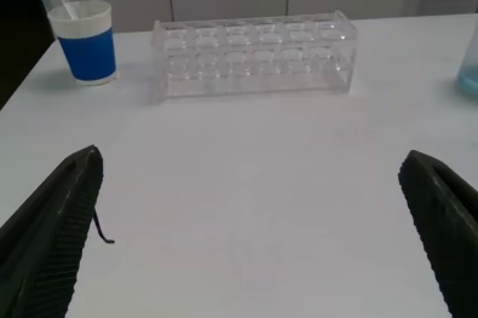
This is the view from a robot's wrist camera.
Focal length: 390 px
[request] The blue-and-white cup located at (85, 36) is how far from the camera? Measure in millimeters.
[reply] Roughly 477 mm.
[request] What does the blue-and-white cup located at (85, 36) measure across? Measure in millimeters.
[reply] Around 63 mm across.
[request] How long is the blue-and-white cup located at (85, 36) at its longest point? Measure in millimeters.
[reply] My estimate is 105 mm.
